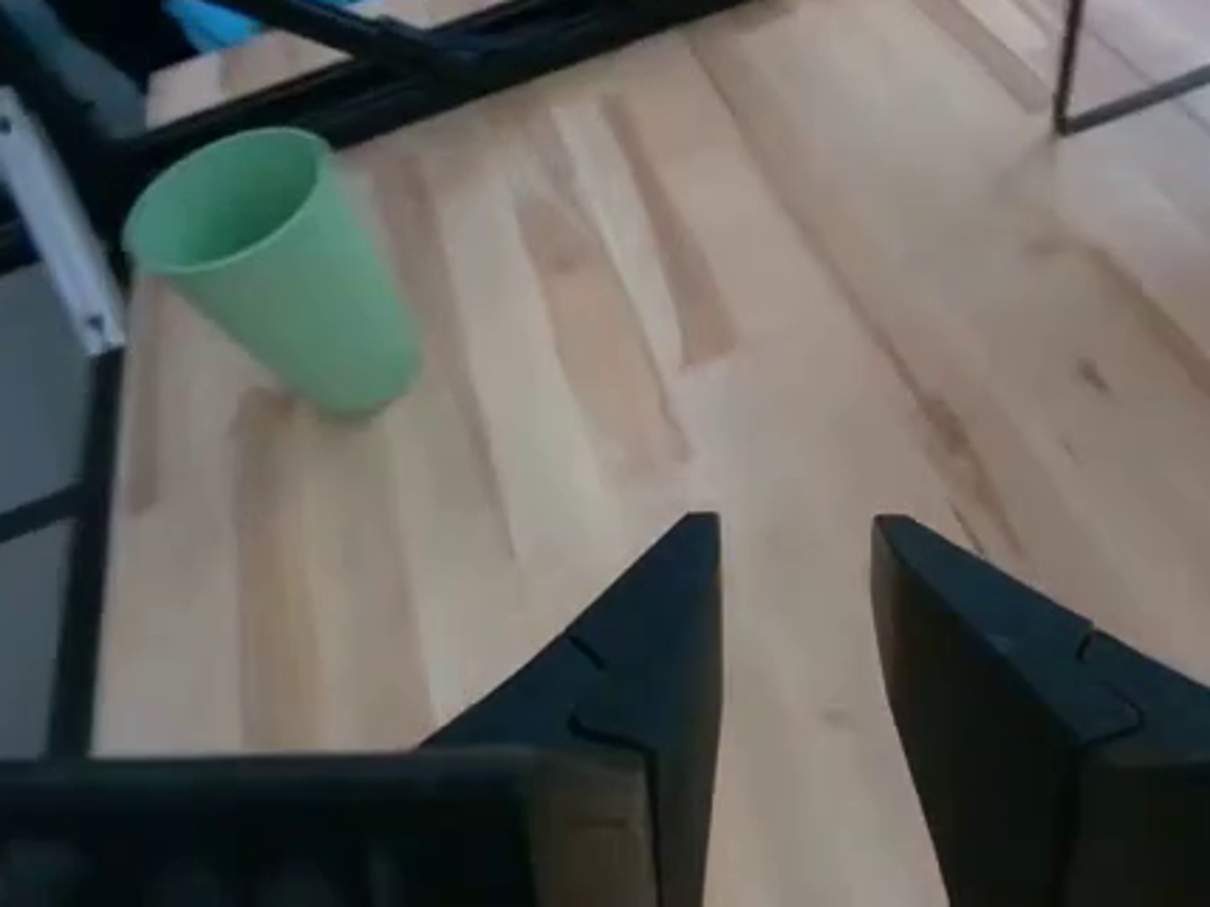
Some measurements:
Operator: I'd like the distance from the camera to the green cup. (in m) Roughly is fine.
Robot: about 0.38 m
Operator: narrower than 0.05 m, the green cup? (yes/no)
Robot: no
